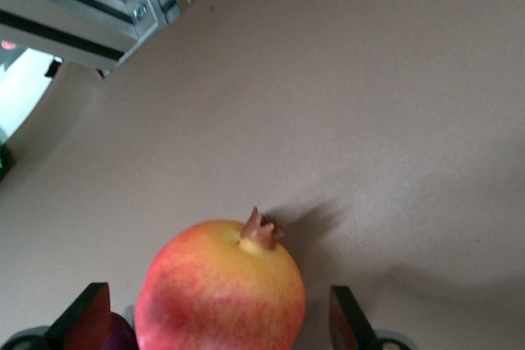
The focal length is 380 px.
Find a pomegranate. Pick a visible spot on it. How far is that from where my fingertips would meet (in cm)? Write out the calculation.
Where the fingertips would meet: pixel (223, 293), depth ≈ 16.4 cm
Pomegranate: pixel (220, 305), depth ≈ 14.1 cm
Ahead = object depth − fingertip depth = 14.1 − 16.4 = -2.3 cm
Right of the fingertips ≈ 0.1 cm
Down from the fingertips ≈ -0.4 cm
Total distance = √(ahead² + right² + down²) = √((-2.3)² + 0.1² + (-0.4)²) = 2.3 cm
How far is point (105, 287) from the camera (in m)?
0.15
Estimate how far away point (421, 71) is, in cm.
17.6
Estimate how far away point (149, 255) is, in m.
0.27
